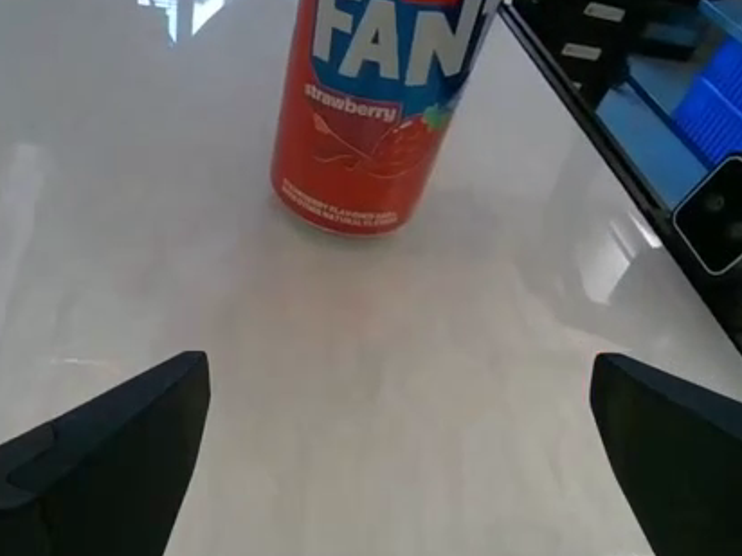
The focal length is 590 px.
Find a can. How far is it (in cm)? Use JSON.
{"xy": [397, 2], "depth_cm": 17.2}
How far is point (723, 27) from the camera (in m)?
2.298
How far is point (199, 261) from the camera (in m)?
0.220
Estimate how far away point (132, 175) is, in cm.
24.5
